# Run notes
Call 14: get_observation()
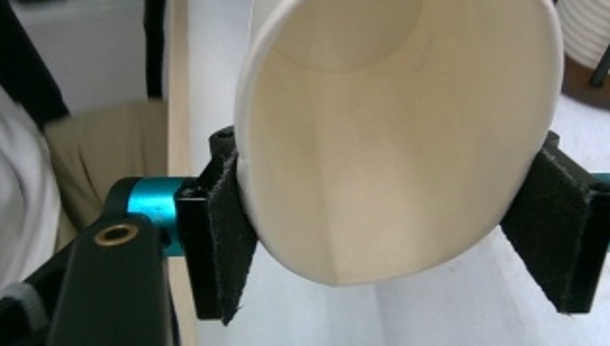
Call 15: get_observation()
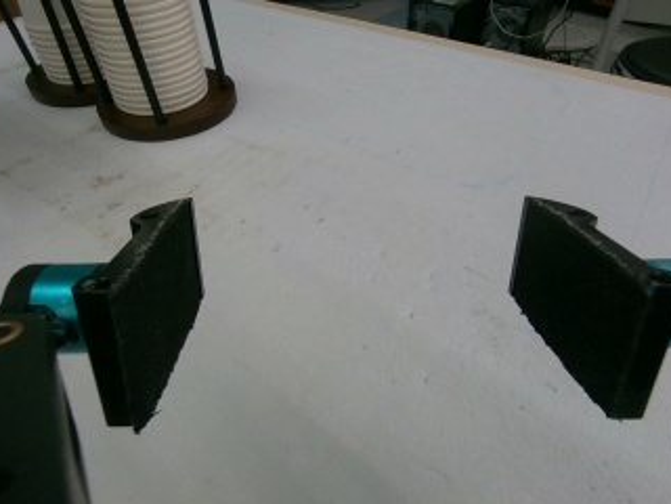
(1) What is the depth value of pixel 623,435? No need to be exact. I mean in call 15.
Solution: Roughly 7 in.
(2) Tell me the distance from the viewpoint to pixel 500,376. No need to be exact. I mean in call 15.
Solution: Roughly 7 in.
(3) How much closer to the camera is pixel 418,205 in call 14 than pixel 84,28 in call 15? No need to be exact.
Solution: 8 in.
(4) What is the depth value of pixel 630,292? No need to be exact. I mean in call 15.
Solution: Roughly 3 in.
